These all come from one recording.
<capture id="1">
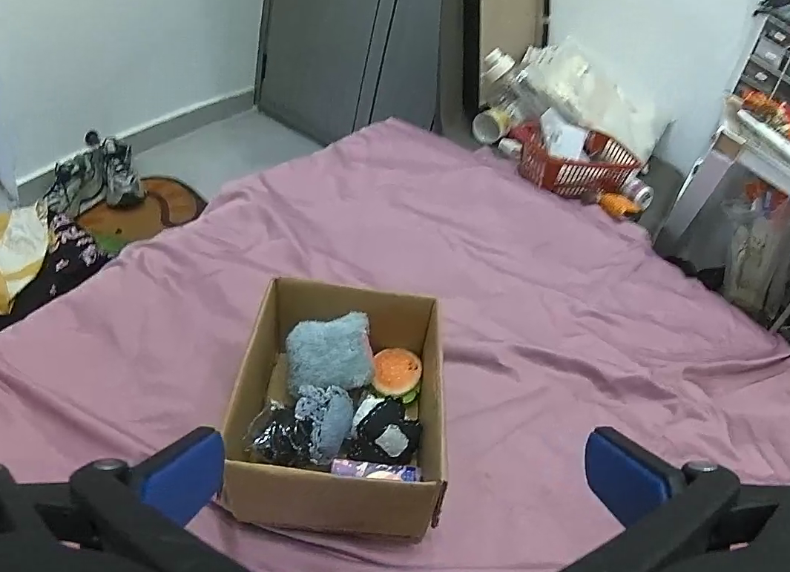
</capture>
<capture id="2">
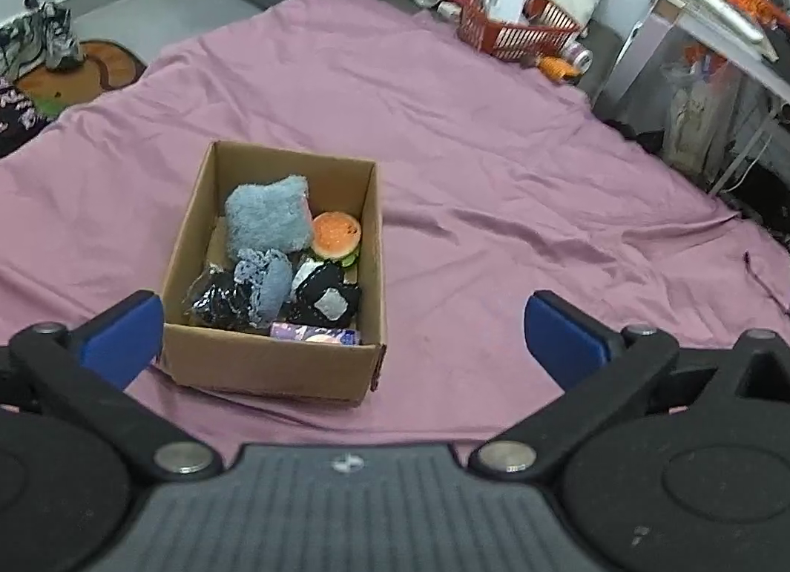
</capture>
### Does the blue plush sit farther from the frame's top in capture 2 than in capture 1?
no

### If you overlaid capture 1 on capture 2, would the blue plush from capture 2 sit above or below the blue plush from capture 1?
above

